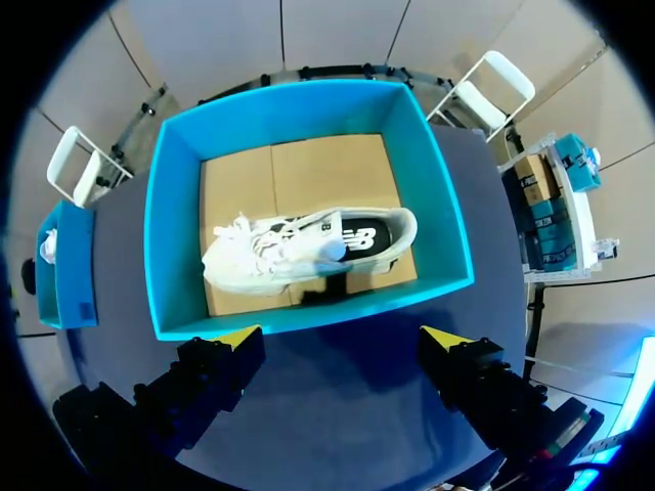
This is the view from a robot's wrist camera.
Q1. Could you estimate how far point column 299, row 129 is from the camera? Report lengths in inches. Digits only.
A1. 12.6

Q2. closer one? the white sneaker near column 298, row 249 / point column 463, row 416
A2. white sneaker near column 298, row 249

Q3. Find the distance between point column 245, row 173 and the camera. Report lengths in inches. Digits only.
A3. 13.1

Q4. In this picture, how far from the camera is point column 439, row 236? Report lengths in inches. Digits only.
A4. 10.5

